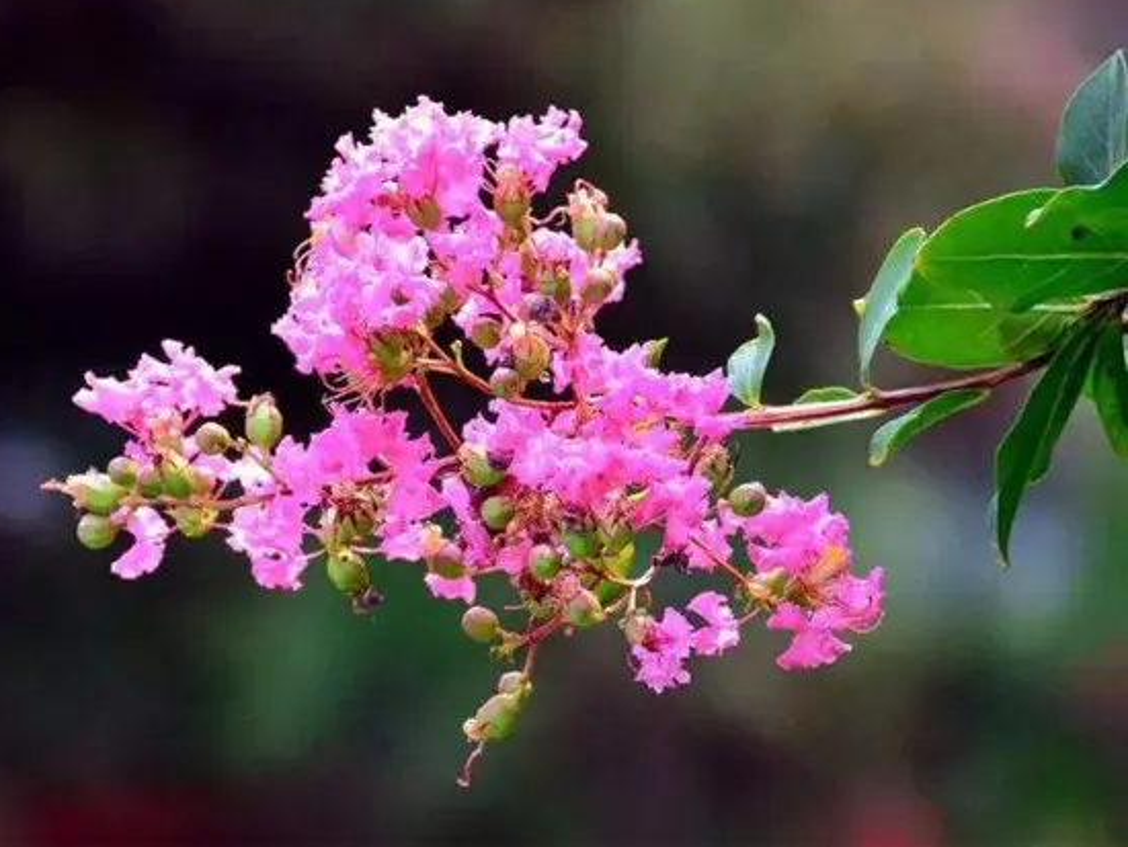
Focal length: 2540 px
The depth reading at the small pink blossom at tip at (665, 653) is 0.552 metres.
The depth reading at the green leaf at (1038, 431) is 0.564 metres.
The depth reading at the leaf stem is 0.556 metres.
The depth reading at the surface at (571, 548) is 0.517 metres.
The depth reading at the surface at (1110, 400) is 0.577 metres.
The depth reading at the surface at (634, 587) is 0.545 metres.
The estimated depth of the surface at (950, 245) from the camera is 0.547 metres.
